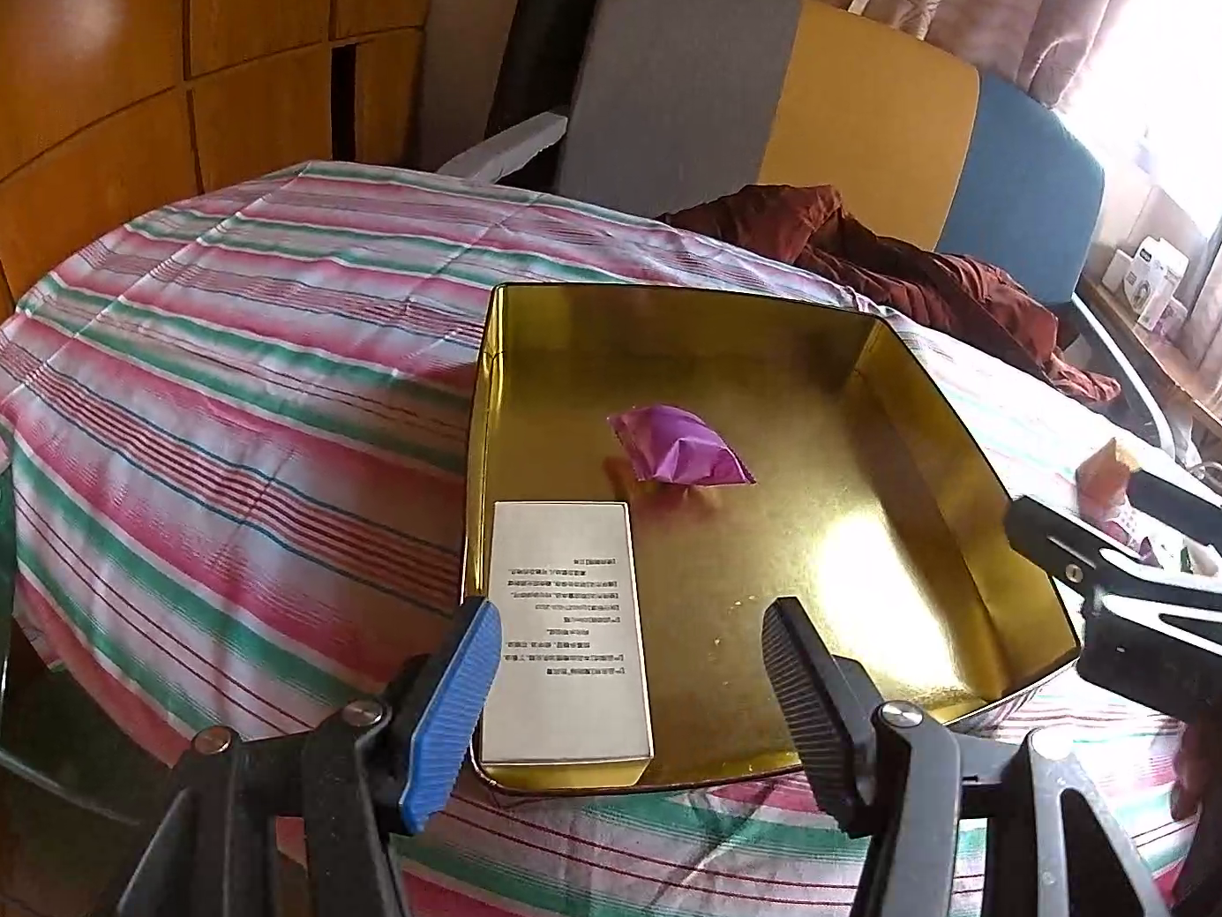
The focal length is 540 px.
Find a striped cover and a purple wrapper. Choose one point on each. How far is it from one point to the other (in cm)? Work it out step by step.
Striped cover: pixel (233, 400), depth ≈ 28.2 cm
Purple wrapper: pixel (669, 444), depth ≈ 26.7 cm
Offset in the image plane ≈ 27.8 cm
Depth offset = 28.2 − 26.7 = 1.5 cm
Distance = √(offset in the image plane² + depth offset²) = √(27.8² + 1.5²) = 27.8 cm
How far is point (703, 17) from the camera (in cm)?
75.9
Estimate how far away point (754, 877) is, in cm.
15.9
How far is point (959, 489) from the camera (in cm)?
29.0
